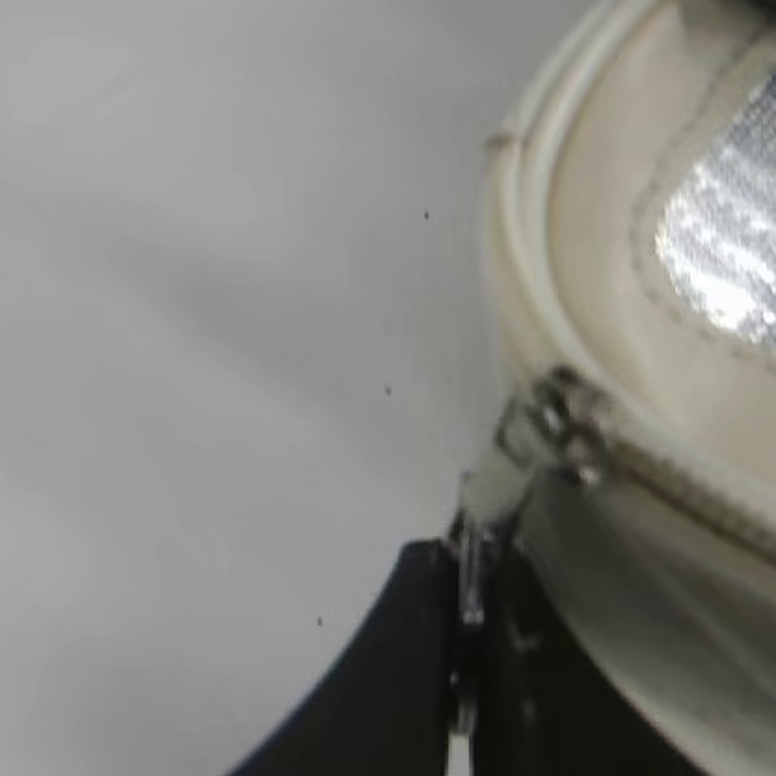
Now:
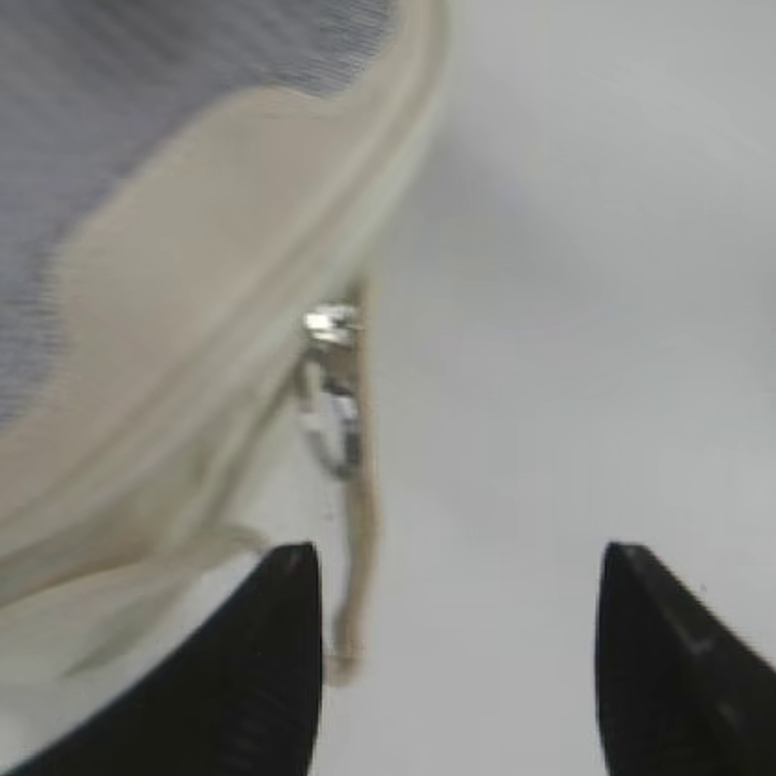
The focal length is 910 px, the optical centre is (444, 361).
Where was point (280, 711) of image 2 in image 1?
on the gripper
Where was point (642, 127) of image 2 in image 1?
out of view
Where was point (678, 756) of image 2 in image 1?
on the gripper
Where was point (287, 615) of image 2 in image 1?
on the gripper
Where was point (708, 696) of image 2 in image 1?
on the gripper
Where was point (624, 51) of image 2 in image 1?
out of view
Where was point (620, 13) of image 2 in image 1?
out of view
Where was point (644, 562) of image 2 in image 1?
on the gripper
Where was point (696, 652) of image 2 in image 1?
on the gripper
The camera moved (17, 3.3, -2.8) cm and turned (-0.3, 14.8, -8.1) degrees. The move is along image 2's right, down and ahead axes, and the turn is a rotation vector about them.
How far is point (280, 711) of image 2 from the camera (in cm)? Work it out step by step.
In image 1: it moves with the camera, so can't triangulate
Estimated depth ≈ 9.4 cm
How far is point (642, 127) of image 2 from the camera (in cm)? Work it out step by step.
In image 1: out of view, so can't triangulate
Estimated depth ≈ 28.9 cm
